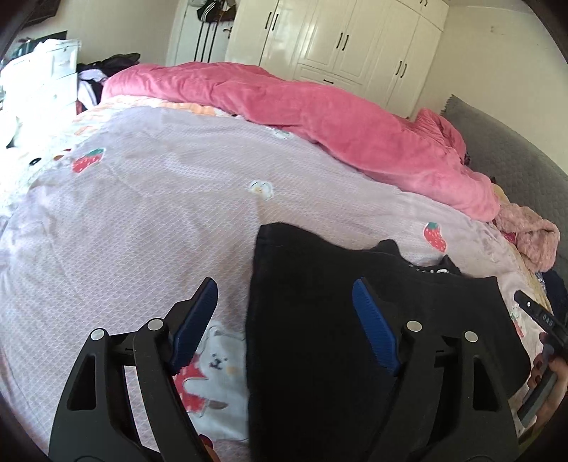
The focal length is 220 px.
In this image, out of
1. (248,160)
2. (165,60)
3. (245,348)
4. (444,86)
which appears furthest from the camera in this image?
(165,60)

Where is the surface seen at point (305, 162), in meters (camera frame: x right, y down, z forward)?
(0.037, -0.109, 0.362)

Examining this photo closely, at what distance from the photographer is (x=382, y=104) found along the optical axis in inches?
87.17

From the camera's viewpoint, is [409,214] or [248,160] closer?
[248,160]

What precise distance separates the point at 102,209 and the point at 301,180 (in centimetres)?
26.9

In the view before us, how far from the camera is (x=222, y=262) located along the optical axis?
0.187 m

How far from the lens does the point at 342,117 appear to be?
429mm

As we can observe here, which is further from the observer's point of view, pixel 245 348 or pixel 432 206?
pixel 432 206

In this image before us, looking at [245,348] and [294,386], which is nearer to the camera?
[294,386]

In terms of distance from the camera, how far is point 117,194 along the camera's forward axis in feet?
0.638

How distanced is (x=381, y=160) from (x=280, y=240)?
331 millimetres

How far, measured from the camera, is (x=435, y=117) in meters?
0.883

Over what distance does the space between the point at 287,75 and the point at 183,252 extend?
2502 millimetres

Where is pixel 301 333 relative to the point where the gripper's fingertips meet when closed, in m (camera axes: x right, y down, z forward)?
(0.013, 0.042, 0.013)

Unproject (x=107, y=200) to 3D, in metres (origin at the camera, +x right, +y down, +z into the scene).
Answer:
(-0.195, -0.028, 0.183)

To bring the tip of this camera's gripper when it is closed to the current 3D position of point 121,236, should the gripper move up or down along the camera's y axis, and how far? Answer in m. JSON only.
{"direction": "up", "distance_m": 0.025}

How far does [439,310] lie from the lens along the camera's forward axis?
20.1cm

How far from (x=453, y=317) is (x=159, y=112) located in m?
0.612

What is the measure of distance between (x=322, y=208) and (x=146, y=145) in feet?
0.928

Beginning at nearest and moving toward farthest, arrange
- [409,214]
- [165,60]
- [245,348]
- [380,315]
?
[380,315] → [245,348] → [409,214] → [165,60]

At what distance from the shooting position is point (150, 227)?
18.2cm

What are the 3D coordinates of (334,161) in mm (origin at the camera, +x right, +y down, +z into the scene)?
(99, -127, 407)

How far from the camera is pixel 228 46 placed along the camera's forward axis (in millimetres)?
1706

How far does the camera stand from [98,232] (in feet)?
0.510

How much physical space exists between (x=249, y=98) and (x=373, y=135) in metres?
0.301

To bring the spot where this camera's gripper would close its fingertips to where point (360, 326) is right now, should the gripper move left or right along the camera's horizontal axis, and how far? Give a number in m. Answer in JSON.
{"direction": "right", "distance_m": 0.064}

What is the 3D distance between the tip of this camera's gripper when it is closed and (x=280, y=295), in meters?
0.035
